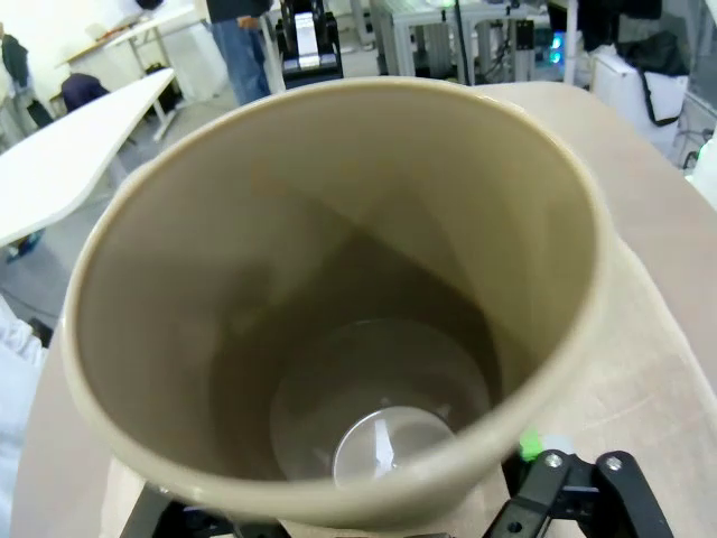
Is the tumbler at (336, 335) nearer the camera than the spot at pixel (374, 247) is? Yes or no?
No.
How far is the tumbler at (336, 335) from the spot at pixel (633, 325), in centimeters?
Roughly 18.6 cm.
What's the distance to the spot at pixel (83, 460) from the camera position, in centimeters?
Somewhere near 20.3 cm.
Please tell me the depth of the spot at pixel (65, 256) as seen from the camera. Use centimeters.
192.9 cm.
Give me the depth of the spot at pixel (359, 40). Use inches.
Estimated at 118.0 in.
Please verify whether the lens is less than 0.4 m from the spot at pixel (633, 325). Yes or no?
Yes.
